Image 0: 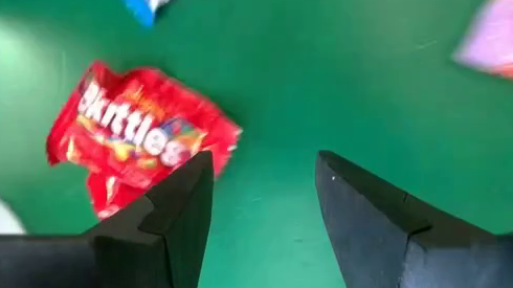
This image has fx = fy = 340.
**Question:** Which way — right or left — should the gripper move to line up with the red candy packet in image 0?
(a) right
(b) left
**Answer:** b

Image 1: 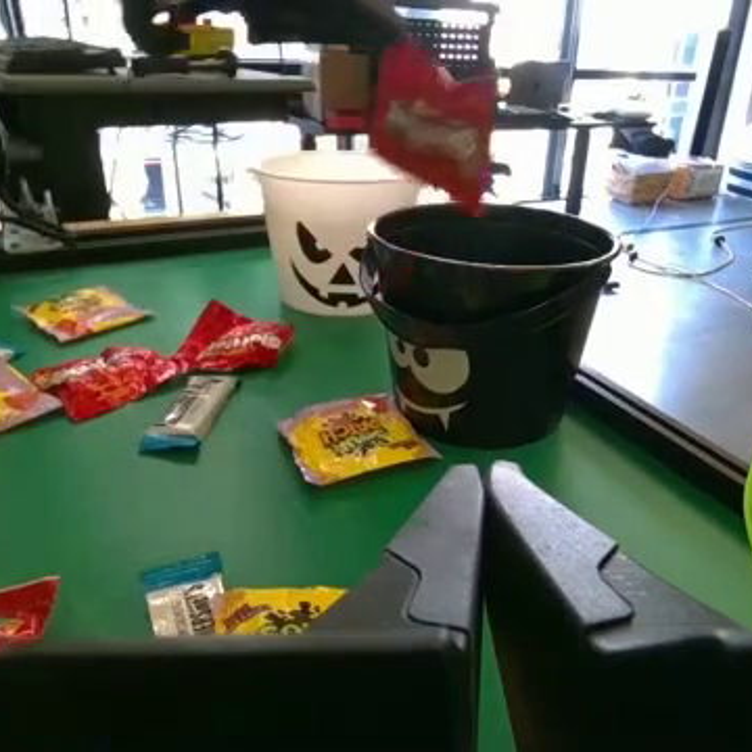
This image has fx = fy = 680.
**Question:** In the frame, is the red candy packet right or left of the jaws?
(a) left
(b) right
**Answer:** a

